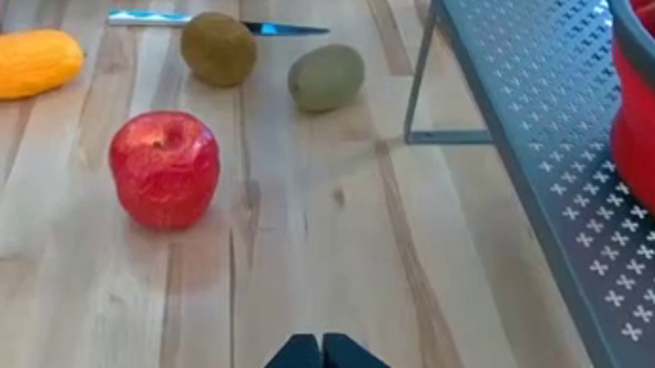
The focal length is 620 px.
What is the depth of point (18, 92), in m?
0.538
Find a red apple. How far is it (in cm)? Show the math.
Location: (166, 145)
Opposite edges: (165, 112), (165, 228)
Span in pixels = 228 - 112 = 116 px
Physical span ≈ 7.8 cm
Depth = focal length · physical span / span in pixels = 620 · 7.8 / 116 = 41.7 cm
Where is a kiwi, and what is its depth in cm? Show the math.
Location: (215, 38)
Opposite edges: (182, 32), (254, 67)
Span in pixels = √((254 - 182)² + (67 - 32)²) = 80 px
Physical span ≈ 7.1 cm
Depth = focal length · physical span / span in pixels = 620 · 7.1 / 80 = 55.0 cm
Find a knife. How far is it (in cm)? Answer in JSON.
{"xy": [122, 18], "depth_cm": 64.4}
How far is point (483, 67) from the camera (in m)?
0.350
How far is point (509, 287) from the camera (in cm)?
41.8
